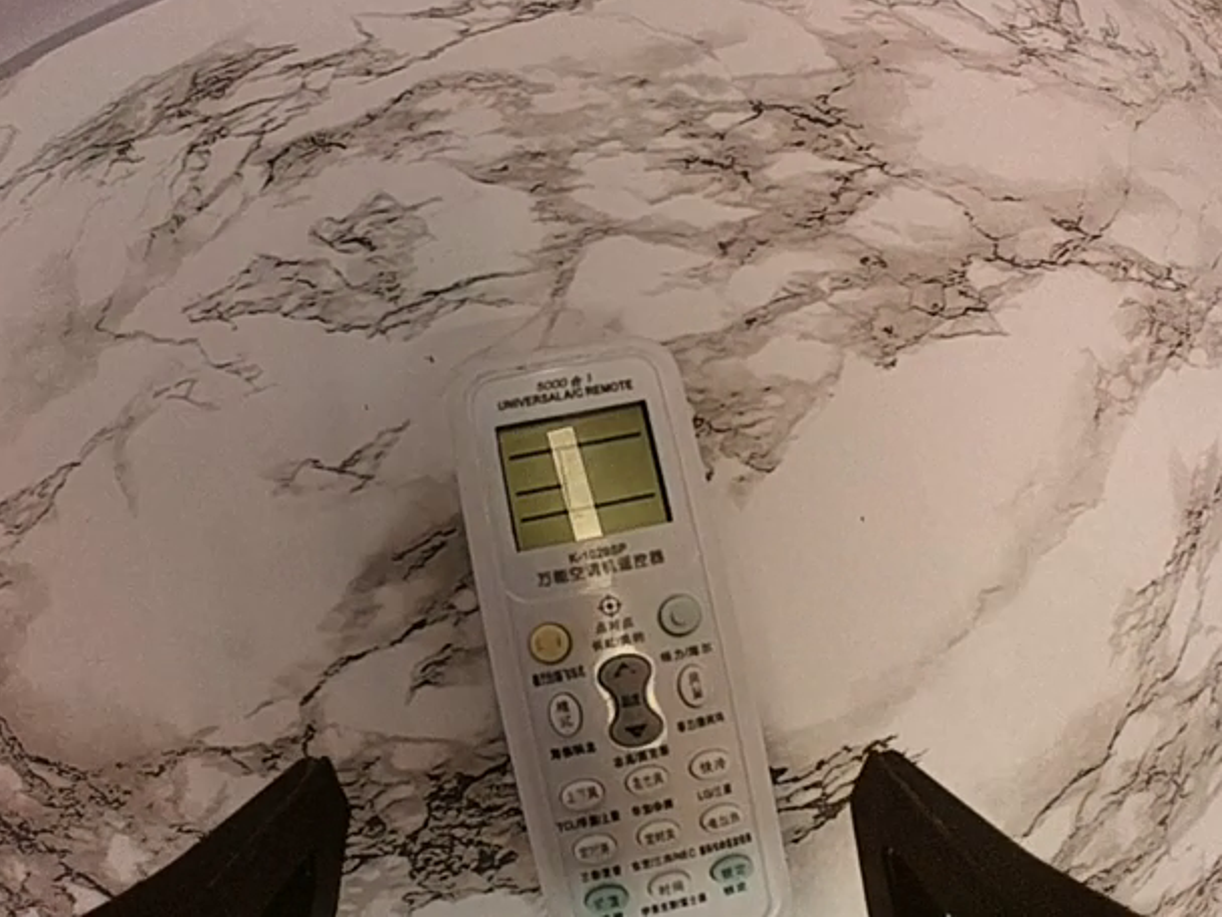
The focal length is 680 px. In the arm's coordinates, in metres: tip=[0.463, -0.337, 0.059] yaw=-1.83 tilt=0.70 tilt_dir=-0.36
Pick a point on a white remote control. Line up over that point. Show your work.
White remote control: pixel (630, 716)
Where the gripper would land: (588, 769)
Error right in the picture ≈ 0.008 m
Error up in the picture ≈ 0.010 m
Picture right, in the arm's axes = (cos(yaw), sin(yaw)) = (cos(-1.83), sin(-1.83)) = (-0.256, -0.967)
Picture up, in the arm's axes = (-sin(yaw), cos(yaw)) = (0.967, -0.256)
Move = error right × picture right + error up × picture up = 0.008 × (-0.256, -0.967) + 0.010 × (0.967, -0.256) = (0.008, -0.010) m
New position = tip + move = (0.463, -0.337) + (0.008, -0.010) = (0.471, -0.347) m
Length of the move = √(0.008² + (-0.010)²) = 0.013 m
Lined up to begin with (within 0.02 m)? 0.013 < 0.02, so yes
